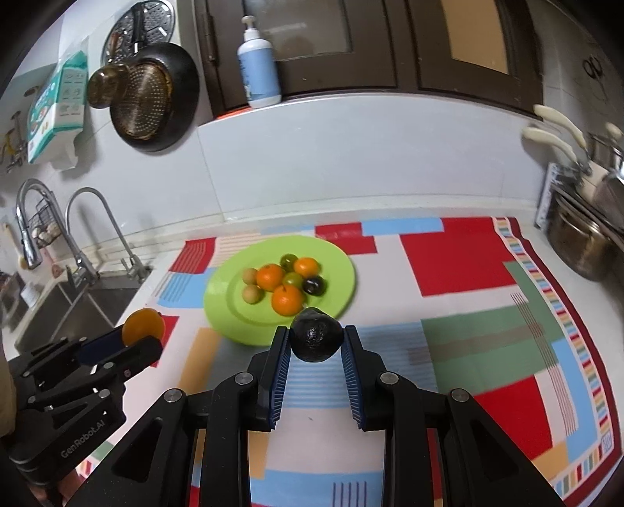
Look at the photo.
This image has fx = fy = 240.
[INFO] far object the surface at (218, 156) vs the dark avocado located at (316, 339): the surface at (218, 156)
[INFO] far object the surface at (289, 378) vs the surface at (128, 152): the surface at (128, 152)
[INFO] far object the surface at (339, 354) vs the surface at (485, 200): the surface at (485, 200)
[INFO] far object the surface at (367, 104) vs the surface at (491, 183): the surface at (491, 183)
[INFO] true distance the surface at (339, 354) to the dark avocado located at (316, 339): 15.9 cm
